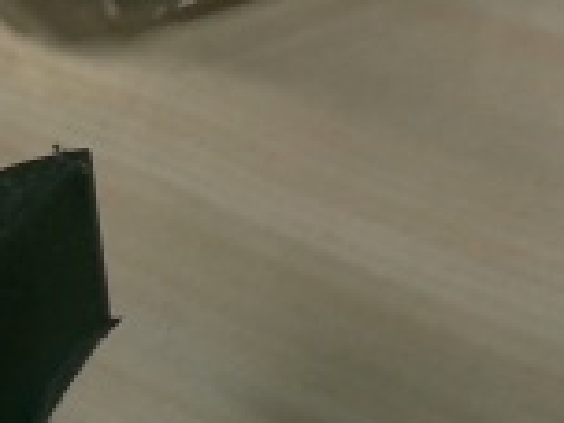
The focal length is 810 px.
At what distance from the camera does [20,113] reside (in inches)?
6.12

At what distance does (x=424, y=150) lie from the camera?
0.13 metres

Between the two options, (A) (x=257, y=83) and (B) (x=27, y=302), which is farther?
(A) (x=257, y=83)

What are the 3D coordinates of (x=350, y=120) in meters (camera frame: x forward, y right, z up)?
(0.139, 0.012, 0.016)

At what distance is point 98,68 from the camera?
15.5 centimetres

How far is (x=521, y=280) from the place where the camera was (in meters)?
0.12

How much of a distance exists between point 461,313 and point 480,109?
3.6 cm

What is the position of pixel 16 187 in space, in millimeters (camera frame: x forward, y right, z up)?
(79, -24, 3)

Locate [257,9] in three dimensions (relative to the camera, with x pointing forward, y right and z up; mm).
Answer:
(153, -4, 38)

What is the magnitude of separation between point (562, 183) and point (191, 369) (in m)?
0.07

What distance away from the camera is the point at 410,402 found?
120 mm

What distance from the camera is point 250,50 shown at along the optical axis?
150 mm

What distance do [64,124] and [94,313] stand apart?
7.4 centimetres

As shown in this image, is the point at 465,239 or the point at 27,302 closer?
the point at 27,302

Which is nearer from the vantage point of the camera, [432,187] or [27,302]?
[27,302]

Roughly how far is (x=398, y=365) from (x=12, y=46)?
0.10m

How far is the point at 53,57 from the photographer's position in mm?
159

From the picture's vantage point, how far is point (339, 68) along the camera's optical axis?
14.4cm

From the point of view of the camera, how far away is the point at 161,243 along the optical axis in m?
0.14

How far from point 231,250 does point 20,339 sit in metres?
0.06
